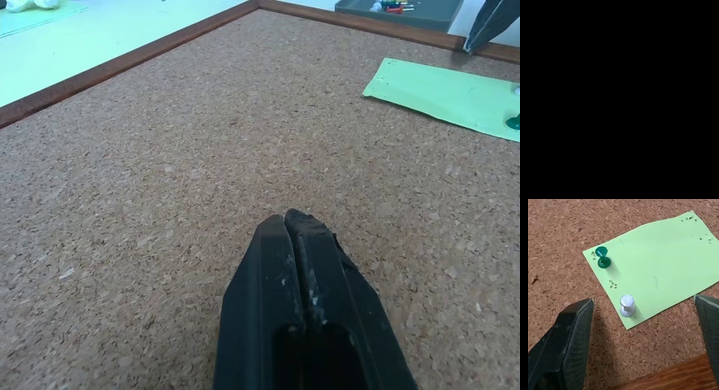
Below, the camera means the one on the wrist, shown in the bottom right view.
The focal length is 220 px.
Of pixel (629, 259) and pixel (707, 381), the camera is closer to pixel (707, 381).
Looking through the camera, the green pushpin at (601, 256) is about 11.7 cm away.
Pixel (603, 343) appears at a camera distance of 10.8 cm.
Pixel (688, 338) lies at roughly 10.9 cm from the camera.
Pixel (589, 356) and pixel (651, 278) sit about 5.3 cm from each other.
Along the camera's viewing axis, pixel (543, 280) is 12.1 cm out.
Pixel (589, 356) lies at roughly 10.5 cm from the camera.
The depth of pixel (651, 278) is 12.1 cm.
